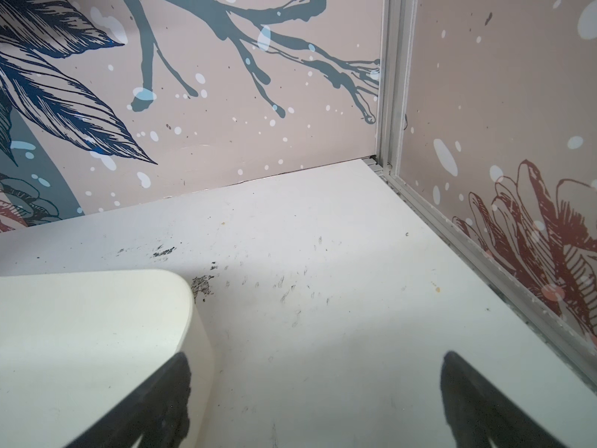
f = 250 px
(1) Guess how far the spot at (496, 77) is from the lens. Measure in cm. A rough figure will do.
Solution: Approximately 26 centimeters
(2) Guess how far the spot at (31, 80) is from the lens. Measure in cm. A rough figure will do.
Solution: Approximately 37 centimeters
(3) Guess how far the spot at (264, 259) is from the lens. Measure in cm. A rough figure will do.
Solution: Approximately 30 centimeters
